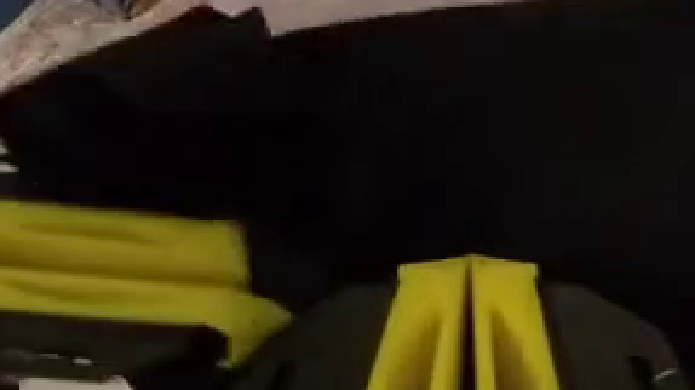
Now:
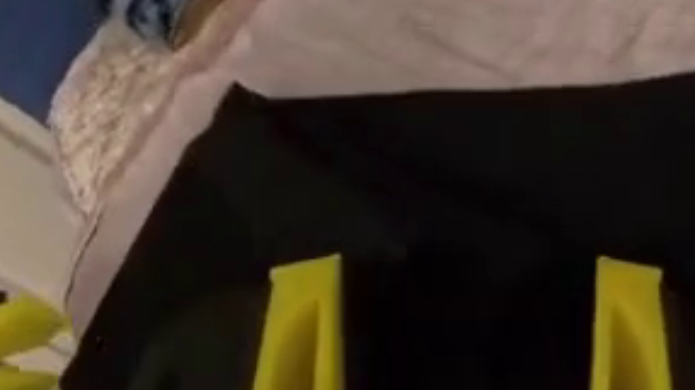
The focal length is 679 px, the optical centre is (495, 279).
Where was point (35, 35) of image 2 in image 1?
out of view
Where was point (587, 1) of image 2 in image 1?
out of view
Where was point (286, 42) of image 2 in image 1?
out of view
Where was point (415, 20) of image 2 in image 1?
out of view
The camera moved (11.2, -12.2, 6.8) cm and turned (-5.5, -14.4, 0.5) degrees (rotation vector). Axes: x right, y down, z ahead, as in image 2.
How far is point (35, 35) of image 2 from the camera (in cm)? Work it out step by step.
Same point in image 1: out of view, so can't triangulate
Estimated depth ≈ 87.4 cm
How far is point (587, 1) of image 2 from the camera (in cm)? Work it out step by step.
Same point in image 1: out of view, so can't triangulate
Estimated depth ≈ 34.1 cm
